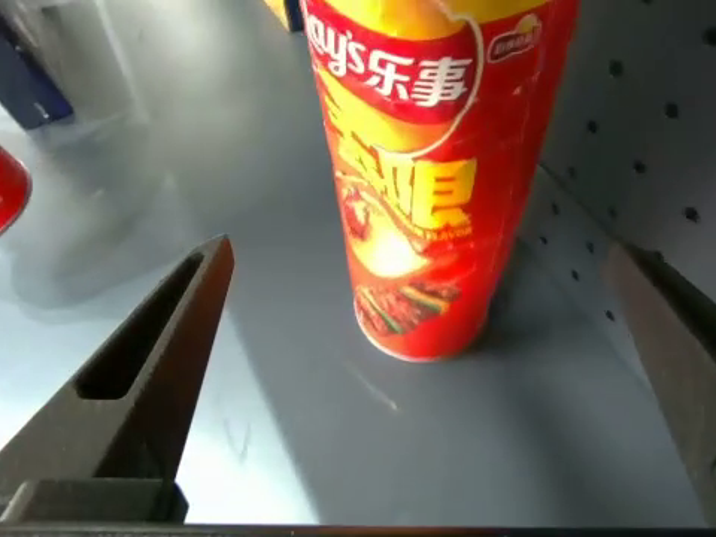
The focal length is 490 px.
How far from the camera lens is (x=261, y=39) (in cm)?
39.5

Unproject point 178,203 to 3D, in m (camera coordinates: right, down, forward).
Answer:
(-0.110, -0.040, 0.309)

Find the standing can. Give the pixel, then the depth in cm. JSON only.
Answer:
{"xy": [421, 178], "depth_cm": 13.3}

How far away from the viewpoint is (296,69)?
14.65 inches

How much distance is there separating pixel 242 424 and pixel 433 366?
9.4 cm

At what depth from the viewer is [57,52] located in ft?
1.29

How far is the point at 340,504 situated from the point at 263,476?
37 millimetres

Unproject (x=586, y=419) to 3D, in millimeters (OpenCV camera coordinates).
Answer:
(105, 69, 216)

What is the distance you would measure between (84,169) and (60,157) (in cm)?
2.2

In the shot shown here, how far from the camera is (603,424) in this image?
0.21m

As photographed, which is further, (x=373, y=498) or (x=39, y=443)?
(x=373, y=498)

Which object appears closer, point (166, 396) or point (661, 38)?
point (166, 396)

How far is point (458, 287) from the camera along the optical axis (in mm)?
181

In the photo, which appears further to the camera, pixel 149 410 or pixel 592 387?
pixel 592 387

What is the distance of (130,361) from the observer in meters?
0.09

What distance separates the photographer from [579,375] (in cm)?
22.8

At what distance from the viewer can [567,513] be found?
0.20 m

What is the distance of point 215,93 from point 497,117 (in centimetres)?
29.6
